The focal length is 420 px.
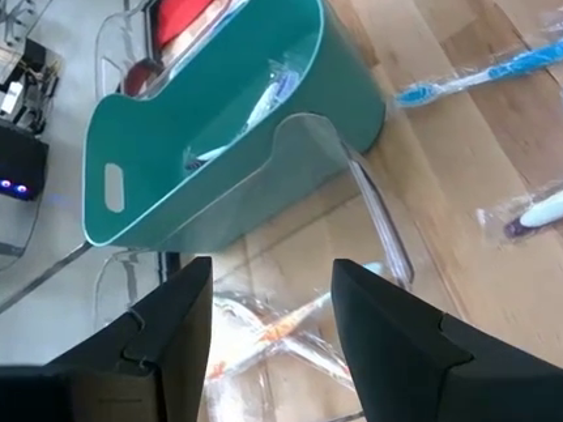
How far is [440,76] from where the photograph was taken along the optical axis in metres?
0.325

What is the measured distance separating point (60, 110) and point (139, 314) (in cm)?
379.0

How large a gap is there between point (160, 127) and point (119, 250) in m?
0.163

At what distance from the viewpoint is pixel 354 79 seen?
29.0 centimetres

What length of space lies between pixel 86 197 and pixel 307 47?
0.844ft

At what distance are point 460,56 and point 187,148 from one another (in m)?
0.301

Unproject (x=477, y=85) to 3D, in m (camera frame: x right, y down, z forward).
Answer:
(0.135, -0.087, 0.304)

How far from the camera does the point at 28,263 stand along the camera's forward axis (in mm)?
2880

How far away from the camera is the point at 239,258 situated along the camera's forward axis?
401 millimetres

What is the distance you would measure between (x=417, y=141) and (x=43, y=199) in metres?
3.314

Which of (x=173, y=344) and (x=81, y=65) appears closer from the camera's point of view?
(x=173, y=344)

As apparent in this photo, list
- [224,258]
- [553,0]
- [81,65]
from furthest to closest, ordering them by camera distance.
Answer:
1. [81,65]
2. [224,258]
3. [553,0]

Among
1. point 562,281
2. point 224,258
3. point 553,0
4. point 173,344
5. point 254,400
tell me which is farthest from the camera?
point 224,258

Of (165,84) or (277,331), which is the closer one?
(277,331)

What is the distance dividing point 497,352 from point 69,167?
126.85 inches

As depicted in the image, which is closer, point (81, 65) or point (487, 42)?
point (487, 42)

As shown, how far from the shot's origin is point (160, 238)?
0.348 meters

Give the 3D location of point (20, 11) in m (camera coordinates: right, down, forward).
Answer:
(-2.732, -2.092, 4.139)

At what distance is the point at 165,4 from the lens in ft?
2.144

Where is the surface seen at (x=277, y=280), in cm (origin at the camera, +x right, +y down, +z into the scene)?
(-0.4, 5.9, 36.6)

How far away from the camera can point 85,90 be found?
3.081m

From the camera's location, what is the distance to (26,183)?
2.954 m

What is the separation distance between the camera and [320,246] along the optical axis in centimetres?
34.8
